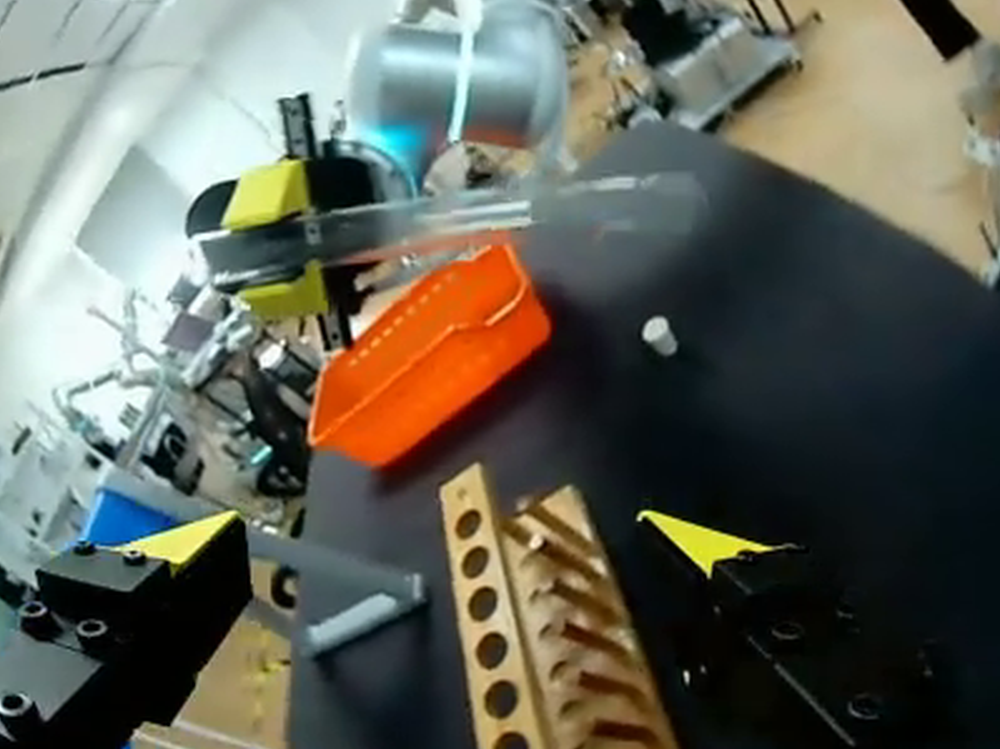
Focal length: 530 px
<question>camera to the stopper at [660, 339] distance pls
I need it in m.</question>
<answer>0.388 metres.</answer>
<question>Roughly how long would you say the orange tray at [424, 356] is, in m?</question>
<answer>0.315 metres.</answer>
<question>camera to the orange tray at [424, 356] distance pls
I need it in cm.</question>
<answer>50.7 centimetres.</answer>
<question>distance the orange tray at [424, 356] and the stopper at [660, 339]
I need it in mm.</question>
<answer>220 millimetres.</answer>
